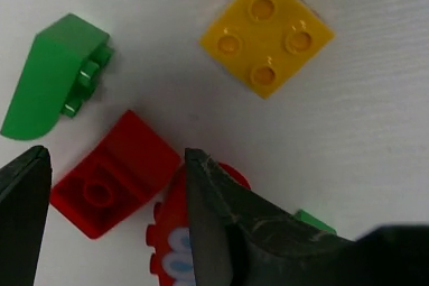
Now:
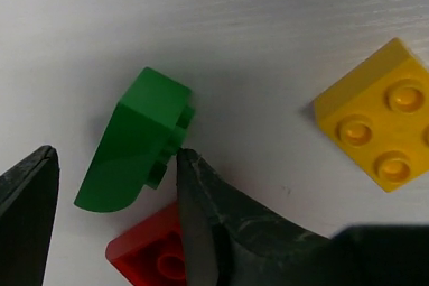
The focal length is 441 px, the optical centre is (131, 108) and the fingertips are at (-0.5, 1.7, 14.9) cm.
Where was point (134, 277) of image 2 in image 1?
[67, 209]
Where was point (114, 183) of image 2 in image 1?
[35, 112]
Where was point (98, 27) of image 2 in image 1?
out of view
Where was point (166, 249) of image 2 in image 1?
[91, 178]
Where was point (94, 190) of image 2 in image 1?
[17, 119]
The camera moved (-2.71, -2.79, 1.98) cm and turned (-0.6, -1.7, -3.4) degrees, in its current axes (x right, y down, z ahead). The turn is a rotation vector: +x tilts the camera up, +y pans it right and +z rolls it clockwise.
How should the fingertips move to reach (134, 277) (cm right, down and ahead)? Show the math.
Match in image 1: (67, 209)
Lens distortion: small
Without the rotation = (67, 209) rotated by (0.6, 1.7, 3.4) degrees = (75, 200)
Shift in y = 200 - 277 = -77 px
Pixels from centre = 200 - 108 = 92 px
Depth = (focal length * move down - pixels from centre * move ahead) / shift = (441 * (-2.79) - 92 * 1.98) / (-77) = (-1230.39 - 182.16) / (-77) = -1412.55 / (-77) = 18.3 cm
Right of the camera = (x - centre x) * depth / focal length = (134 - 131) * 18.3 / 441 = 0.1 cm
Down from the camera = (y - centre y) * depth / focal length = (277 - 108) * 18.3 / 441 = 7.0 cm
From the fingertips = (right, down, depth) - fingertips = (0.1, 7.0, 18.3) - (-0.5, 1.7, 14.9) = (0.6, 5.3, 3.4) cm
If I closed now, would that point be between the fingertips? no
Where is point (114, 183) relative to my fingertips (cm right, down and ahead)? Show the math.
Match in image 1: (35, 112)
Lens distortion: small
Without the rotation = (35, 112) rotated by (0.6, 1.7, 3.4) degrees = (49, 102)
Shift in y = 102 - 183 = -81 px
Pixels from centre = 102 - 108 = -6 px
Depth = (focal length * move down - pixels from centre * move ahead) / shift = (441 * (-2.79) - (-6) * 1.98) / (-81) = (-1230.39 - (-11.88)) / (-81) = -1218.51 / (-81) = 15.0 cm
Right of the camera = (x - centre x) * depth / focal length = (114 - 131) * 15.0 / 441 = -0.6 cm
Down from the camera = (y - centre y) * depth / focal length = (183 - 108) * 15.0 / 441 = 2.6 cm
From the fingertips = (right, down, depth) - fingertips = (-0.6, 2.6, 15.0) - (-0.5, 1.7, 14.9) = (-0.1, 0.9, 0.1) cm
If I closed now, would that point be between the fingertips? yes
